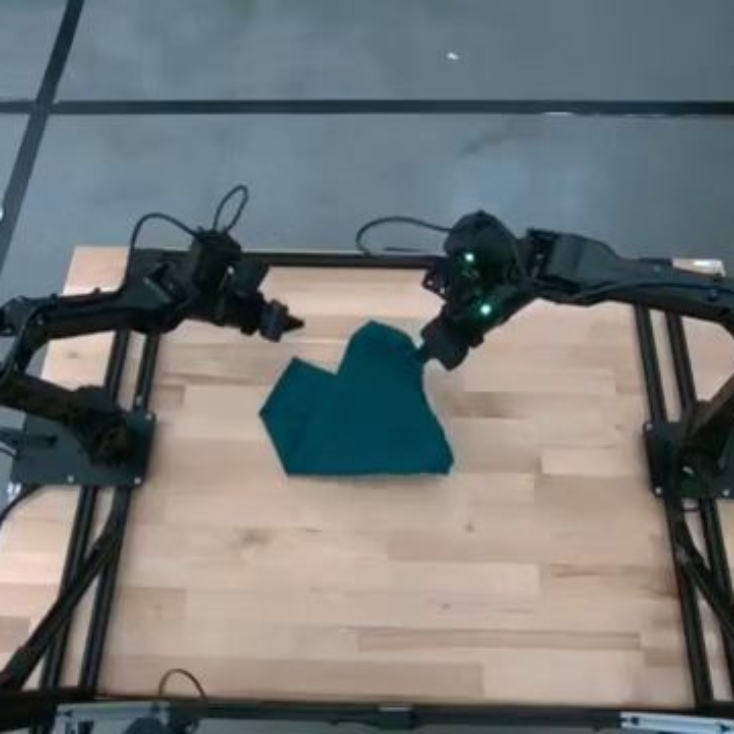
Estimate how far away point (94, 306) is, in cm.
78.1
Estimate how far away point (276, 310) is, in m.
0.926
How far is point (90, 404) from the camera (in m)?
0.898
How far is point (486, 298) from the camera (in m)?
0.798
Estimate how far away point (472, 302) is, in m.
0.811
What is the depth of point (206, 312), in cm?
93.8
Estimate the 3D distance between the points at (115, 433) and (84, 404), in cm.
7.5
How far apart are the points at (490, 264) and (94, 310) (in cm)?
47.2
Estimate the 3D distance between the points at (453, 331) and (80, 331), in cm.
44.7
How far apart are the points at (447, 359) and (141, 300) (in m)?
0.400
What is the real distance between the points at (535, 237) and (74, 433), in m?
0.716
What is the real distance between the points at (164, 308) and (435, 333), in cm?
36.2
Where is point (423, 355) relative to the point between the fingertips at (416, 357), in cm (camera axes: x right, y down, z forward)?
0.8, -0.3, -1.5
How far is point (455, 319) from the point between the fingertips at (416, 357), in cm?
9.7
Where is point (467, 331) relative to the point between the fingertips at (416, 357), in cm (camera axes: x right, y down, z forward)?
6.1, -3.2, -7.3
